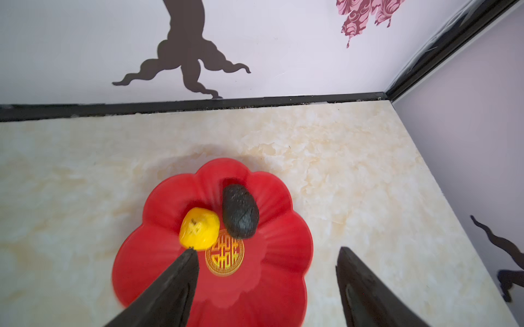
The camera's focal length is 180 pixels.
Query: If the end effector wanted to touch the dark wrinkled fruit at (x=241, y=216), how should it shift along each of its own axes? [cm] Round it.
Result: 3 centimetres to the left, 10 centimetres down, 14 centimetres forward.
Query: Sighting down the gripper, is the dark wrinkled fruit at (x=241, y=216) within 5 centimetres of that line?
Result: No.
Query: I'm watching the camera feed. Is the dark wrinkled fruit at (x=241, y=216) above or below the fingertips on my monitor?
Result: Above.
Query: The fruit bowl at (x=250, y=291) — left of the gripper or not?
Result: Yes.
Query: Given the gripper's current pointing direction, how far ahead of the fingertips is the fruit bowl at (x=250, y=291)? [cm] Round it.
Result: 10 centimetres.
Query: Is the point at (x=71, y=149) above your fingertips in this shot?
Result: Yes.
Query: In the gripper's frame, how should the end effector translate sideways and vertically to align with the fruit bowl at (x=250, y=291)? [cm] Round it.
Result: 2 centimetres to the left, 21 centimetres down.
